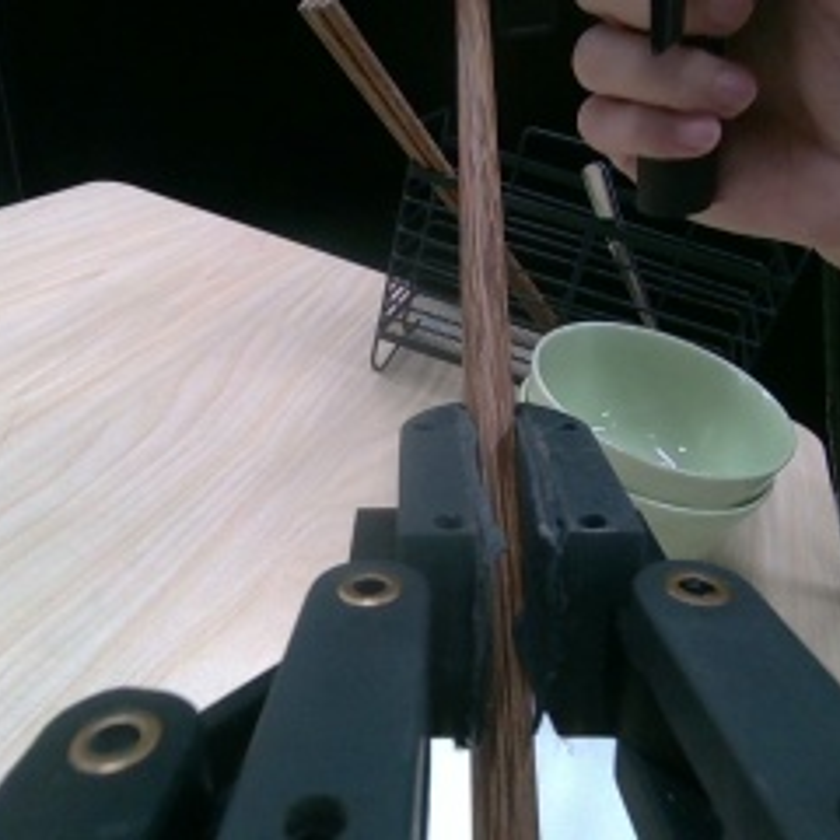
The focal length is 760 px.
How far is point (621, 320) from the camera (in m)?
0.438
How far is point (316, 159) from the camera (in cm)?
124.8
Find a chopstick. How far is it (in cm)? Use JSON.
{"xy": [376, 92], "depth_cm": 36.2}
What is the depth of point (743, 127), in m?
0.241
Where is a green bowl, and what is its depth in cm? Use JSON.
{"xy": [691, 428], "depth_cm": 38.6}
